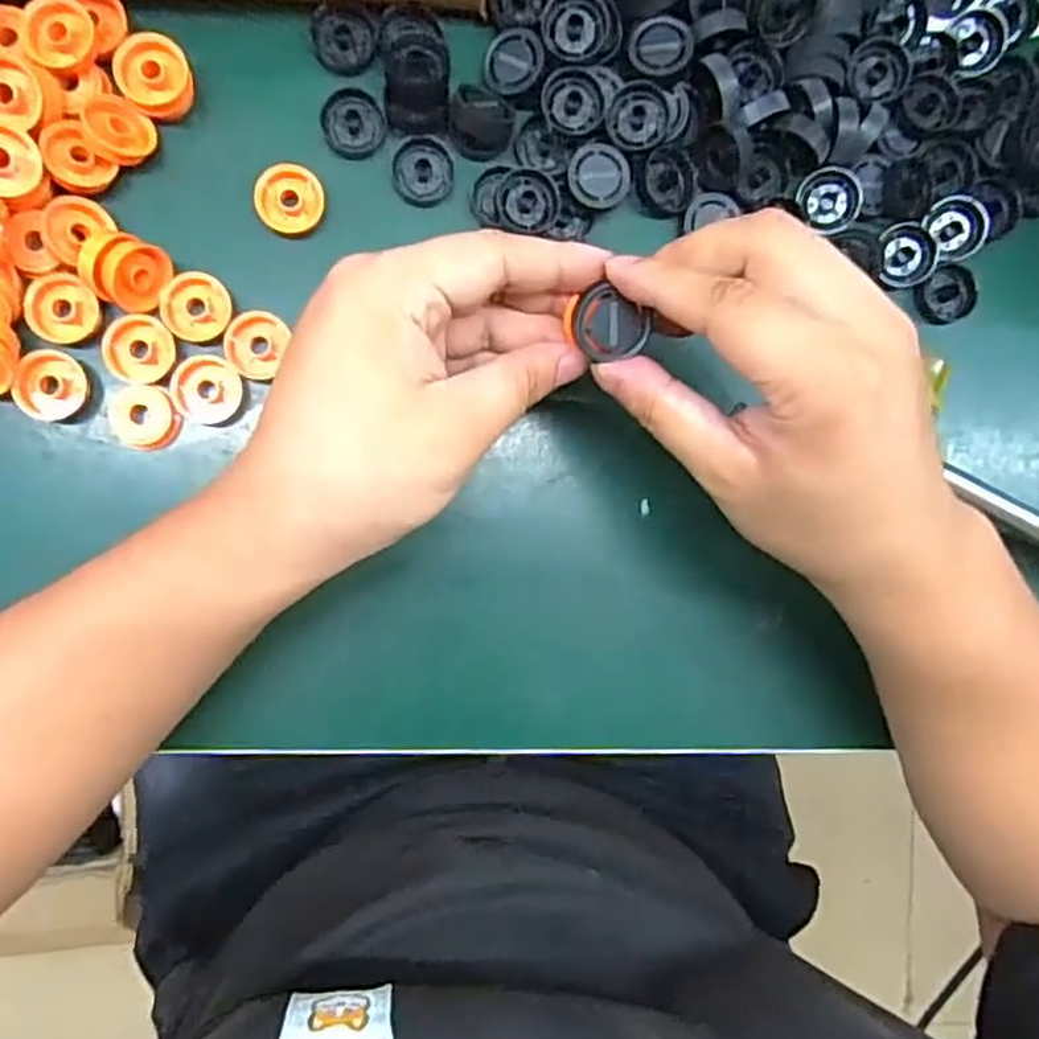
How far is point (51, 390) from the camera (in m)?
0.295
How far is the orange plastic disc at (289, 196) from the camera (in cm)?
31.1
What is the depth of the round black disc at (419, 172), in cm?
32.0
